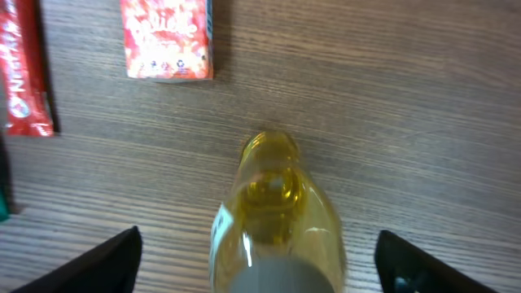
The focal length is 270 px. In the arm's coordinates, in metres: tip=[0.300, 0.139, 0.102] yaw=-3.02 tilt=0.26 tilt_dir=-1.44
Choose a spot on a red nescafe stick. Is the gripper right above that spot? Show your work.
Red nescafe stick: at (29, 122)
Where the gripper would land: (258, 165)
Gap right in the picture ≈ -0.174 m
Gap up in the picture ≈ 0.033 m
Picture right, in the arm's axes = (cos(yaw), sin(yaw)) = (cos(-3.02), sin(-3.02)) = (-0.993, -0.121)
Picture up, in the arm's axes = (-sin(yaw), cos(yaw)) = (0.121, -0.993)
Move = gap right × picture right + gap up × picture up = -0.174 × (-0.993, -0.121) + 0.033 × (0.121, -0.993) = (0.177, -0.012) m
New position = tip + move = (0.300, 0.139) + (0.177, -0.012) = (0.477, 0.127) m
Length of the move = √(0.177² + (-0.012)²) = 0.177 m
Lined up (within 0.02 m)? 0.177 ≥ 0.02, so no
